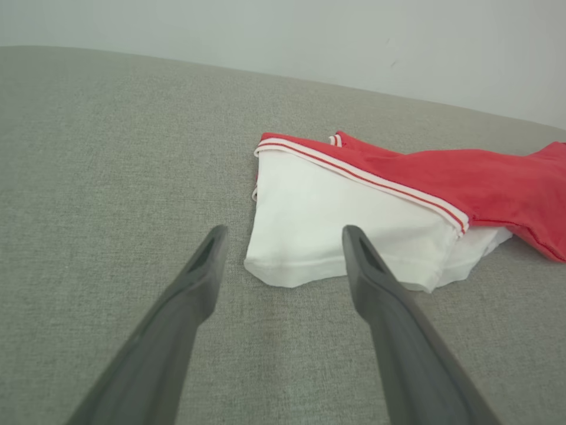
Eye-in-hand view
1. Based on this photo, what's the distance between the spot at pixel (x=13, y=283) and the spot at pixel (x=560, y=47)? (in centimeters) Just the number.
90.5
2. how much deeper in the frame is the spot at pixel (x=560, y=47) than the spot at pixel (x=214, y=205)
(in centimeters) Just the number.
35.9
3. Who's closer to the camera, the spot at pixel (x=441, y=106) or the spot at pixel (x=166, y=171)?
spot at pixel (x=166, y=171)
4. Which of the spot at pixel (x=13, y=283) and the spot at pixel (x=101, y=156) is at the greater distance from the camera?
spot at pixel (x=101, y=156)
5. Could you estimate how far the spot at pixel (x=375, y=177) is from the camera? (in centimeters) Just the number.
20.0
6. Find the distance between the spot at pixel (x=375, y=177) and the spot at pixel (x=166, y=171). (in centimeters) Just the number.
14.8
